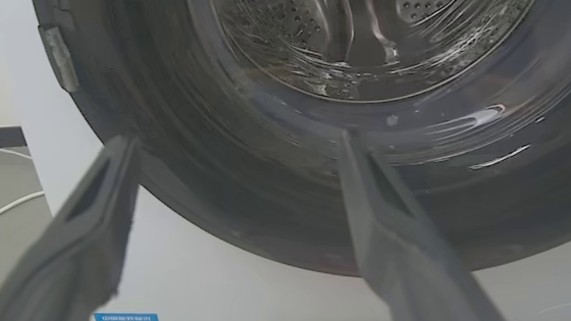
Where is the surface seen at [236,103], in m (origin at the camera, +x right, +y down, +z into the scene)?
(-0.039, -0.045, 0.386)

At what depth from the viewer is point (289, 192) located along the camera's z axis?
0.398m

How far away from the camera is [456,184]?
401mm

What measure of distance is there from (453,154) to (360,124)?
0.254 ft

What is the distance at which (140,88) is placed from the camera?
0.348 meters

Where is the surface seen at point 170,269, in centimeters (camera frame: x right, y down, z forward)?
(-11.3, 10.5, 49.3)

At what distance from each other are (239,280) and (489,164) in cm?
25.7

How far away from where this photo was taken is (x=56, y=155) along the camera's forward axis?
416 mm

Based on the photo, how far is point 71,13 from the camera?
310 mm

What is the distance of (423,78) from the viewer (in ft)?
1.382

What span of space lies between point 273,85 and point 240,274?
0.198 metres

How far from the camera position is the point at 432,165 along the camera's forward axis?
0.406 meters

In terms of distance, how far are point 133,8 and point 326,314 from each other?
14.16 inches

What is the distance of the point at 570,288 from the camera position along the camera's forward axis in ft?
1.673

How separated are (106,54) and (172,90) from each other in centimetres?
5.3

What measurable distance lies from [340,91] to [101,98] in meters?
0.193

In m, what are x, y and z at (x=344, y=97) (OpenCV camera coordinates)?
(0.049, -0.054, 0.424)

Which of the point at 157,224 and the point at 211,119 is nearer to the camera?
the point at 211,119

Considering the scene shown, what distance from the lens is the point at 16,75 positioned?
0.371m

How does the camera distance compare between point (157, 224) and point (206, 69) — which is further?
point (157, 224)
